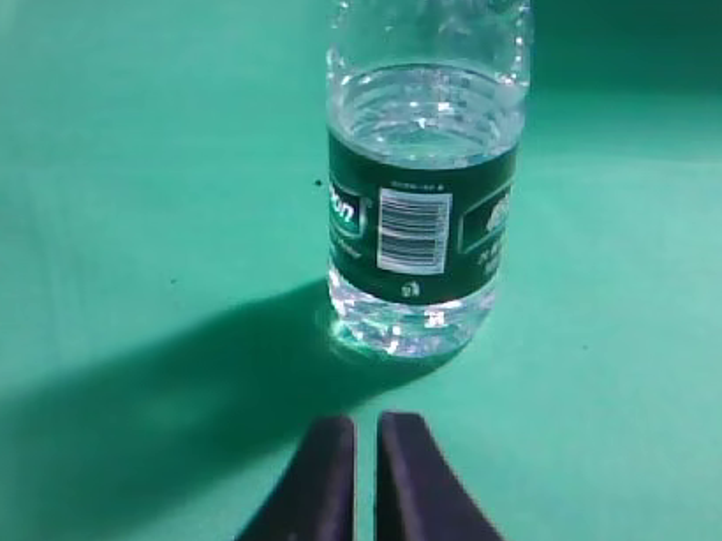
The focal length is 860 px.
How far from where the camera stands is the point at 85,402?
29.1 cm

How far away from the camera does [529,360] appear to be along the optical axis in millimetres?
304

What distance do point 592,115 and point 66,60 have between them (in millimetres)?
280

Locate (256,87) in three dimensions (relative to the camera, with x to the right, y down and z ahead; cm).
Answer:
(-5.5, -9.6, 44.9)

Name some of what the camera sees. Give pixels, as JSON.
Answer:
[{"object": "clear water bottle", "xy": [425, 141]}]

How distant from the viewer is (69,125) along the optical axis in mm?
419

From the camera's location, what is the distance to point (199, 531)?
0.255 meters

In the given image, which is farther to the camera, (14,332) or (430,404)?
(14,332)

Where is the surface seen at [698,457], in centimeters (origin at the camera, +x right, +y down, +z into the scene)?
(10.5, 5.8, 27.3)

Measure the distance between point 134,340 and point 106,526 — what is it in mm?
75

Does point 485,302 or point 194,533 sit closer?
point 194,533

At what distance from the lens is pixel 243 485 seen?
0.266 metres

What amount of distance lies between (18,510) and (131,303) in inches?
3.53

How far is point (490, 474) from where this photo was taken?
26.8cm

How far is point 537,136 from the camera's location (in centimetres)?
41.2

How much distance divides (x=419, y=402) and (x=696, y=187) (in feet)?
0.576

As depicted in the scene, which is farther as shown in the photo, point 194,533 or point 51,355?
point 51,355

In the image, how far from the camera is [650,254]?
0.347 m
